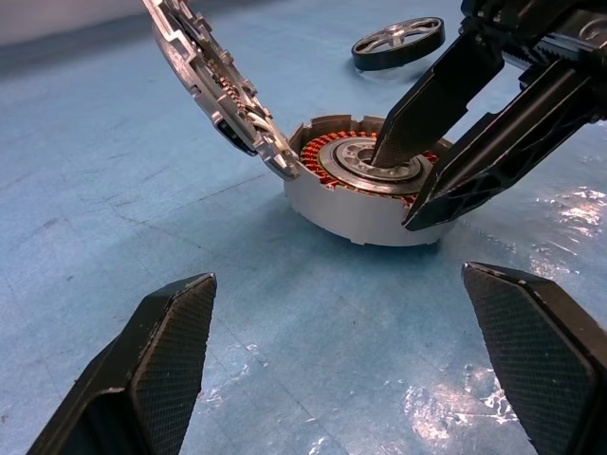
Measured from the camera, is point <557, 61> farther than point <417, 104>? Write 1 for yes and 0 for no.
0

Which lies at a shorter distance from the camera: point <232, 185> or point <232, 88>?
point <232, 88>

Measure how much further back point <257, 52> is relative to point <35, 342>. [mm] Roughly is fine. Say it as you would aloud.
two hundred forty millimetres

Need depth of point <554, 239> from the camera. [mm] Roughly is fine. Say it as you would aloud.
one hundred eighty-two millimetres

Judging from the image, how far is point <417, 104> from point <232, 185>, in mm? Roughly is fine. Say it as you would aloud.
one hundred seventeen millimetres

